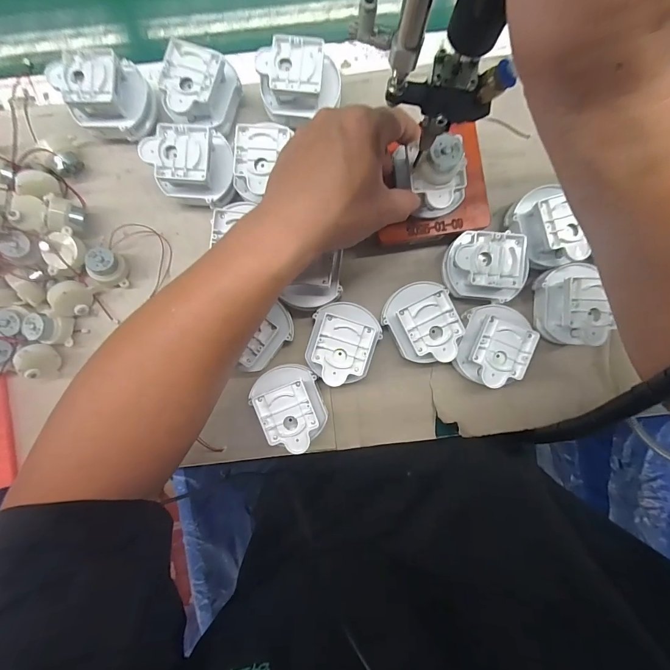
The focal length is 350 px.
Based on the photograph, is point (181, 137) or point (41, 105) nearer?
point (181, 137)

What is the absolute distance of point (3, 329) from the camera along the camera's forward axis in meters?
0.313

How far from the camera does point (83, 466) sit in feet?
0.668

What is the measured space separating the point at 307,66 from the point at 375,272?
18.1cm

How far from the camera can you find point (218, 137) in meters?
0.307

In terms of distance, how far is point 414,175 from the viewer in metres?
0.282

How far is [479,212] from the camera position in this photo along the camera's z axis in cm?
31.1

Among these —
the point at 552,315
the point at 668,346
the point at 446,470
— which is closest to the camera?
the point at 668,346

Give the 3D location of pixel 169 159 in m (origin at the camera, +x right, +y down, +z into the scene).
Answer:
(-0.137, -0.145, 0.292)

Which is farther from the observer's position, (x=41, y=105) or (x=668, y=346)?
(x=41, y=105)

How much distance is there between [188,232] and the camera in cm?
34.1

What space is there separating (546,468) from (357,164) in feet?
2.832

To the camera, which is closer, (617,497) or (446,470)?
(446,470)

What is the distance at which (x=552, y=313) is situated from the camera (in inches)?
12.48

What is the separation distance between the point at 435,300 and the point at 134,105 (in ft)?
1.042

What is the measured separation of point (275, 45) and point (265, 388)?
0.286m

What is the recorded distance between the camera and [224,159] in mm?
317

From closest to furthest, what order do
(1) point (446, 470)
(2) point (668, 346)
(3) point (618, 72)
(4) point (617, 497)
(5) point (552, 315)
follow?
(3) point (618, 72) → (2) point (668, 346) → (1) point (446, 470) → (5) point (552, 315) → (4) point (617, 497)

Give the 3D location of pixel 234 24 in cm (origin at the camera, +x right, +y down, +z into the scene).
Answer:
(-9.8, -30.3, 34.3)

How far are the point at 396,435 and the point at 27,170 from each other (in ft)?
1.359

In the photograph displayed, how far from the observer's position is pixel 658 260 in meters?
0.161

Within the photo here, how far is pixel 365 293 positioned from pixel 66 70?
0.312m

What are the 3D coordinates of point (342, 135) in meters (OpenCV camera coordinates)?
(0.005, -0.121, 0.214)
